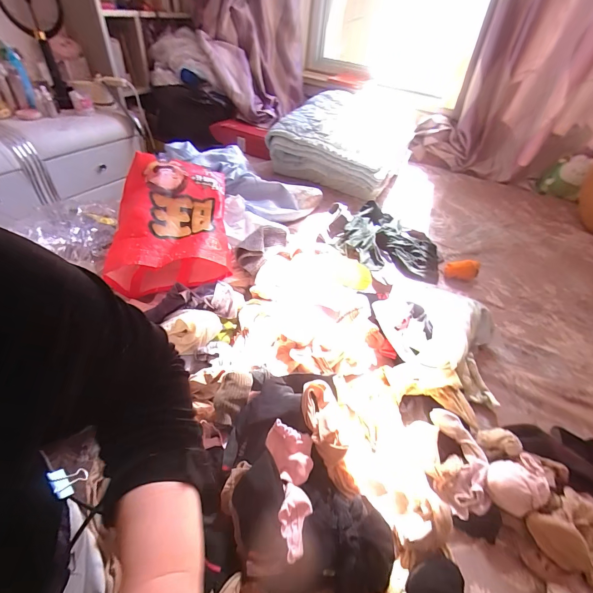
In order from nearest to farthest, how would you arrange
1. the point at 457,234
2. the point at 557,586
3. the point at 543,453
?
the point at 557,586
the point at 543,453
the point at 457,234

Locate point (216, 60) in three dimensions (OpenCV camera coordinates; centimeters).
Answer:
(-34.6, -102.5, 138.1)

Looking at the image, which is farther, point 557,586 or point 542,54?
point 542,54

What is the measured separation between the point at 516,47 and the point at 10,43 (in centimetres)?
189.3

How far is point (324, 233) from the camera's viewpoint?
1002mm

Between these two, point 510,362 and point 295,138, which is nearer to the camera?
point 510,362

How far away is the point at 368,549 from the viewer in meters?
0.383

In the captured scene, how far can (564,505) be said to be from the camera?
0.447 meters

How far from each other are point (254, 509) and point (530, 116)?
165.8cm

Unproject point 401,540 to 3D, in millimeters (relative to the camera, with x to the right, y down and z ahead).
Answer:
(140, 325, 424)

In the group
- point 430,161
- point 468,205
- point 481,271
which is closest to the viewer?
point 481,271

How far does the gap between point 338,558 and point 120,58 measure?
1.839 m

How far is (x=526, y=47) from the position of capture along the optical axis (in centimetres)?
115.5

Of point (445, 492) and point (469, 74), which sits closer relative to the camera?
point (445, 492)

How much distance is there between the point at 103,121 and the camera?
136.2cm

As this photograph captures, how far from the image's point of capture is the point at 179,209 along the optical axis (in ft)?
2.344

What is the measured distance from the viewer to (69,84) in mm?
1326

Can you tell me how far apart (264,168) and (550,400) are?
1205 millimetres

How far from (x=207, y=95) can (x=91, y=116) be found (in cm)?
49.4

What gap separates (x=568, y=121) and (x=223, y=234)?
1.436m

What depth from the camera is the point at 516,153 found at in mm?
1360

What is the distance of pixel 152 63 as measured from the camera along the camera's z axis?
137.8cm

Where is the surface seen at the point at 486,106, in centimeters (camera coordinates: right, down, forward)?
(77.8, -77.8, 129.8)
